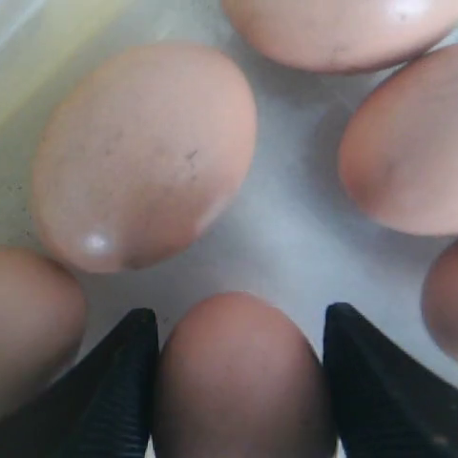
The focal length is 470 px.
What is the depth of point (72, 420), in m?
0.071
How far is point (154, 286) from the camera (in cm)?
13.8
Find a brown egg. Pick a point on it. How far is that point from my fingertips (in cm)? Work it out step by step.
Where the fingertips would meet: at (240, 342), depth ~ 12.0 cm
Brown egg: at (242, 391), depth ~ 9.2 cm
Forward = object depth - fingertip depth = 9.2 - 12.0 = -2.8 cm
Right of the fingertips ~ 0.0 cm
Down from the fingertips ~ 0.1 cm
Distance = sqrt(forward**2 + right**2 + down**2) = sqrt((-2.8)**2 + 0.0**2 + 0.1**2) = 2.8 cm
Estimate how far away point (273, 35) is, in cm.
10.0
